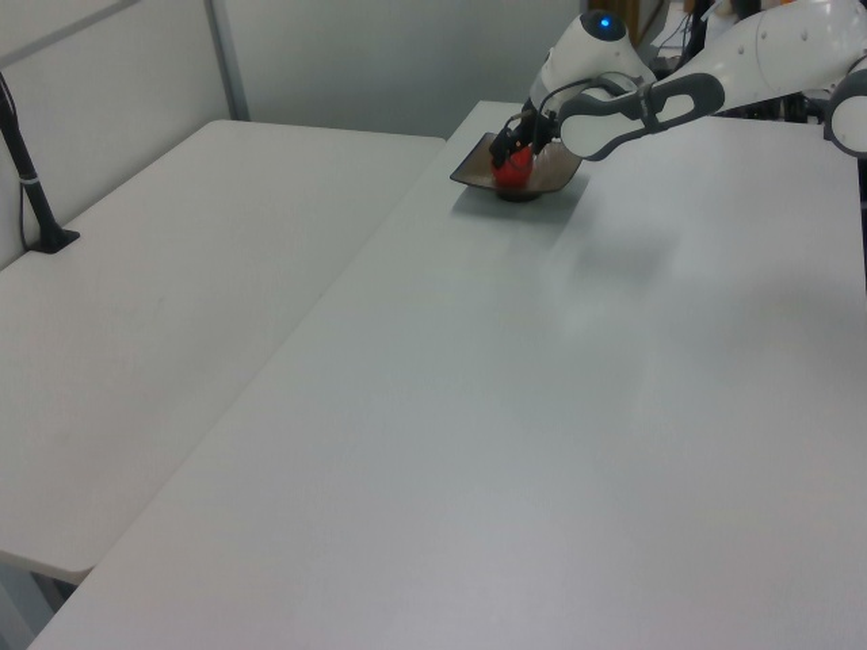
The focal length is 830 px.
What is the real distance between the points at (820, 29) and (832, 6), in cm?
3.0
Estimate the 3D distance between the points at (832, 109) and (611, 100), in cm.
30.9
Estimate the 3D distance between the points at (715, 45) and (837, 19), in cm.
15.4
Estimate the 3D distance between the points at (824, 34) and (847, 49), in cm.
3.2
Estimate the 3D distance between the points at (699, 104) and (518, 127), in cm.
39.1
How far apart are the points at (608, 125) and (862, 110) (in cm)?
34.4
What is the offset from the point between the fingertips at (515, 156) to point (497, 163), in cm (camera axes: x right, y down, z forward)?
-3.5, 1.9, -3.6
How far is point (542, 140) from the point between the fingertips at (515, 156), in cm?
5.7
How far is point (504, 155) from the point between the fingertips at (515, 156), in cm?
7.3
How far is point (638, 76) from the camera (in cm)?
123.6
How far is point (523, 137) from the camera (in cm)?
142.6
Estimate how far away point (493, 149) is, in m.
1.45
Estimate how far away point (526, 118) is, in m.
1.40
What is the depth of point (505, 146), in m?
1.42
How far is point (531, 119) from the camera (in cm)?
138.6
